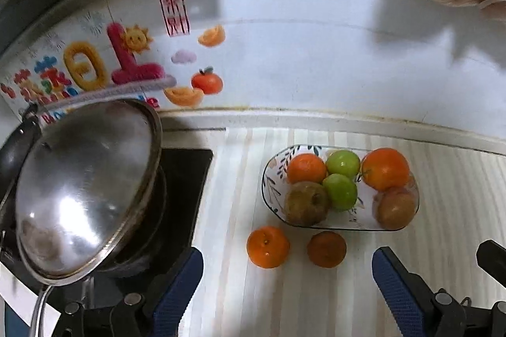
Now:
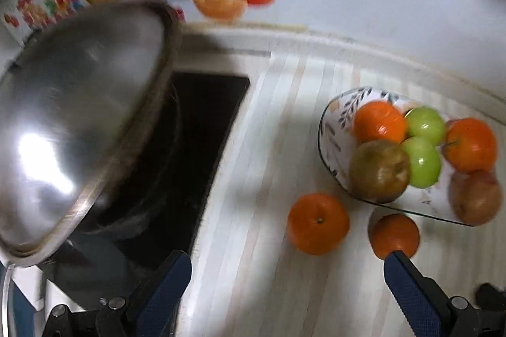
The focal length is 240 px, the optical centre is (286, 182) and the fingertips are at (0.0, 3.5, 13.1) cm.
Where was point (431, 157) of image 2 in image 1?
[345, 186]
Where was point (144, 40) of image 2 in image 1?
[138, 134]
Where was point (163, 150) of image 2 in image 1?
[158, 208]
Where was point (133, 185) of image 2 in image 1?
[140, 233]
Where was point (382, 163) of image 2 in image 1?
[302, 199]
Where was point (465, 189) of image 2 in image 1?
[381, 203]
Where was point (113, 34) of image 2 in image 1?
[116, 131]
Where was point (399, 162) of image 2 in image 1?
[314, 196]
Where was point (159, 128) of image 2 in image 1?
[154, 192]
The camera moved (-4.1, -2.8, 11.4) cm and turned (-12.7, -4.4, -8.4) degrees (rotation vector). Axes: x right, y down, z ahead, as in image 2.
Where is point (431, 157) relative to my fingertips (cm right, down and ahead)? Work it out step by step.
In image 1: (345, 186)
Lens distortion: too large to triangulate
Estimated depth ≈ 23.0 cm
Right of the camera ≈ 16.1 cm
Down from the camera ≈ -2.8 cm
From the fingertips = (right, down, depth) − fingertips = (16.1, -2.8, 23.0) − (0.0, 3.5, 13.1) = (16.1, -6.3, 9.9) cm
Between the fingers? no
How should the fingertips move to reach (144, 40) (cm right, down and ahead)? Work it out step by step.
In image 1: (138, 134)
Lens distortion: too large to triangulate
Estimated depth ≈ 15.9 cm
Right of the camera ≈ -12.7 cm
Down from the camera ≈ -12.7 cm
From the fingertips = (right, down, depth) − fingertips = (-12.7, -12.7, 15.9) − (0.0, 3.5, 13.1) = (-12.7, -16.2, 2.8) cm
Between the fingers? no
